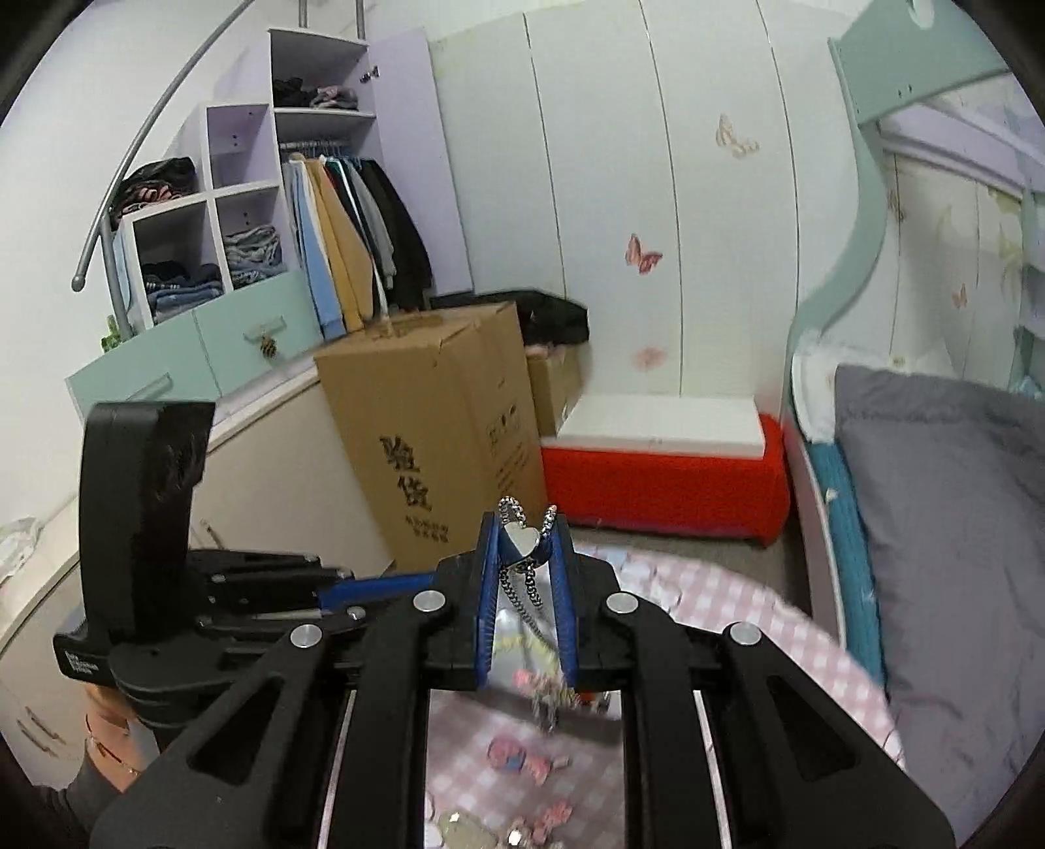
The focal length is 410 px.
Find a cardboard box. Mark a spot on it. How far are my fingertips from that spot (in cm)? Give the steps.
Where the fingertips would meet: pixel (524, 537), depth ≈ 12.9 cm
Cardboard box: pixel (430, 402), depth ≈ 83.5 cm
Ahead = object depth − fingertip depth = 83.5 − 12.9 = 70.6 cm
Right of the fingertips ≈ -19.1 cm
Down from the fingertips ≈ -8.5 cm
Distance = √(ahead² + right² + down²) = √(70.6² + (-19.1)² + (-8.5)²) = 73.6 cm
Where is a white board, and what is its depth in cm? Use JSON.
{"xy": [520, 222], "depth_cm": 125.7}
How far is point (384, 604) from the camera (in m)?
0.144
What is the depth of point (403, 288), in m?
1.266
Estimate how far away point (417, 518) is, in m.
1.073
